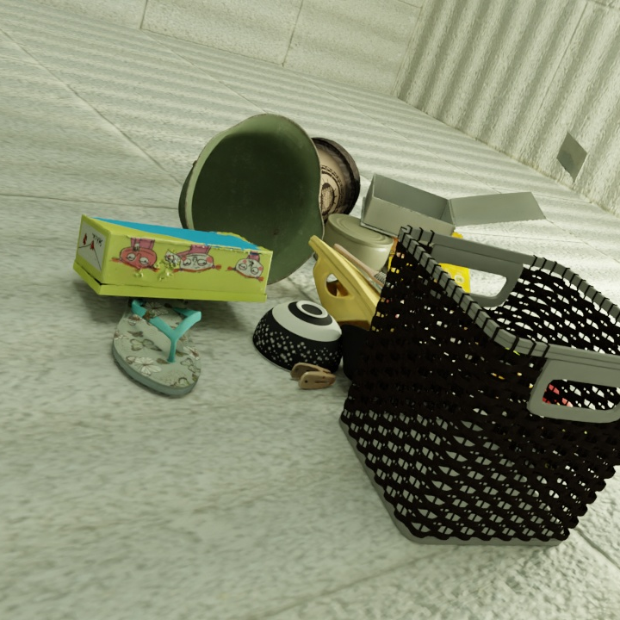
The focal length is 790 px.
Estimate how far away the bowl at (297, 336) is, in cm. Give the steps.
Opposite edges: (252, 336), (341, 336)
Physical span ~ 11.6 cm
Apparent span = 341 - 252 = 89 px
Depth = focal length * physical span / apparent span = 790 * 11.6 / 89 = 103.0 cm
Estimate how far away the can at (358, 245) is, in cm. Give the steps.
Opposite edges: (325, 222), (388, 256)
Physical span ~ 12.8 cm
Apparent span = sqrt((388 - 325)**2 + (256 - 222)**2) = 72 px
Depth = focal length * physical span / apparent span = 790 * 12.8 / 72 = 140.4 cm
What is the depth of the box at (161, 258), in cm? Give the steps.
Opposite edges: (75, 253), (268, 276)
Physical span ~ 24.6 cm
Apparent span = sqrt((268 - 75)**2 + (276 - 253)**2) = 194 px
Depth = focal length * physical span / apparent span = 790 * 24.6 / 194 = 100.2 cm
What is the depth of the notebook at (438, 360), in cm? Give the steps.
Opposite edges: (434, 293), (434, 412)
Physical span ~ 16.7 cm
Apparent span = 412 - 293 = 119 px
Depth = focal length * physical span / apparent span = 790 * 16.7 / 119 = 110.9 cm
